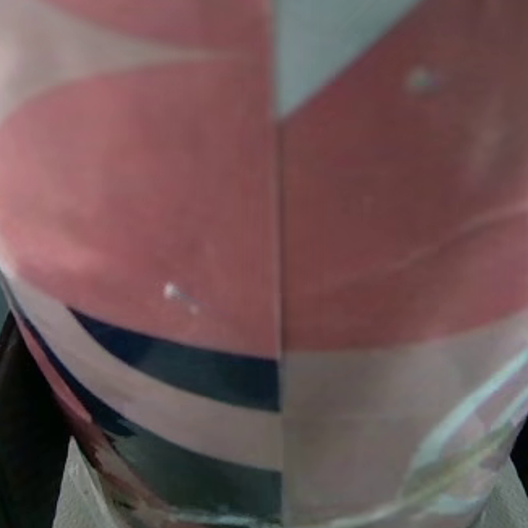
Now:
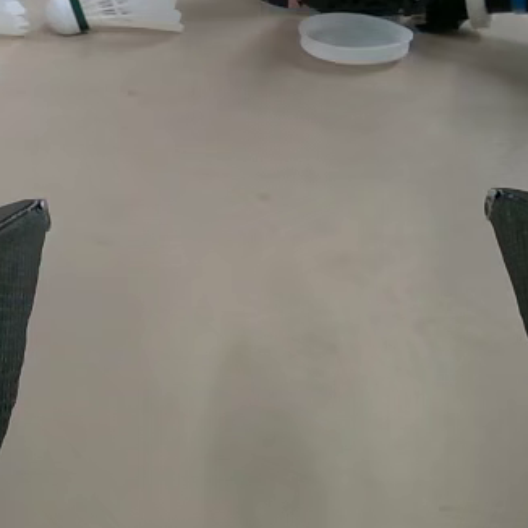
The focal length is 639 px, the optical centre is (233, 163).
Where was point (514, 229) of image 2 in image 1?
on the gripper
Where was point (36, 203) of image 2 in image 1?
on the gripper
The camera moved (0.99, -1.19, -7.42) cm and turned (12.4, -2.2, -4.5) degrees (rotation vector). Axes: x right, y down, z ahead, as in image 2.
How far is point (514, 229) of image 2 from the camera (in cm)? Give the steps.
In image 1: it moves with the camera, so can't triangulate
Depth by eye: about 9.7 cm
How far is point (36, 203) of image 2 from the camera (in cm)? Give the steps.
In image 1: it moves with the camera, so can't triangulate
Depth by eye: about 10.0 cm
